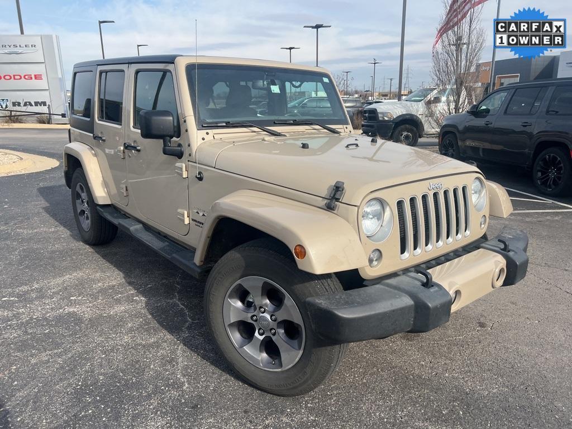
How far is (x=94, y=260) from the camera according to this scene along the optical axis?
190 inches

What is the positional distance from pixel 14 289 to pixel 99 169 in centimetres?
140

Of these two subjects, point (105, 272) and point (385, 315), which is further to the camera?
point (105, 272)

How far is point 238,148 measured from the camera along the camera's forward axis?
3131 mm

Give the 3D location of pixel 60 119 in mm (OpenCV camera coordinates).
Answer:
(-11997, -5040, 24109)

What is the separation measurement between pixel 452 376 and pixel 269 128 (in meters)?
2.22

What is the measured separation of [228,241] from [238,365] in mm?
811

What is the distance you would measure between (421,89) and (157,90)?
13540mm

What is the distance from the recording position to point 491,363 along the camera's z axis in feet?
9.82

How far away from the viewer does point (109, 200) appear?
463cm

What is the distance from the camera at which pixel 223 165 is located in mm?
3014

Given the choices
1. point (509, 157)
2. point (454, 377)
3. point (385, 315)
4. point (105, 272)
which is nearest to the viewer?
point (385, 315)

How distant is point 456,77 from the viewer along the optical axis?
14242 mm

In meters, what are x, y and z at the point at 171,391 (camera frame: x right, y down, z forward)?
(-0.68, 1.06, 2.70)

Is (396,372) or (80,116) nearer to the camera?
(396,372)

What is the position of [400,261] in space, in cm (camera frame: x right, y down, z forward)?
(63, 26, 251)

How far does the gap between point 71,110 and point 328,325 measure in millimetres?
4717

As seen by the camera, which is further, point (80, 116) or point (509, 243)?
point (80, 116)

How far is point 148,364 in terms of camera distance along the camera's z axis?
296 centimetres

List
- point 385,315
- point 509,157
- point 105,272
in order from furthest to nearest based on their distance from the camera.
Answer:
point 509,157 → point 105,272 → point 385,315

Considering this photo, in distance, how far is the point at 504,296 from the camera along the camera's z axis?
3.99 metres

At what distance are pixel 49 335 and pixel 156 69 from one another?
86.5 inches

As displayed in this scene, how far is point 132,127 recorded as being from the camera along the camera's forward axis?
4.01 m
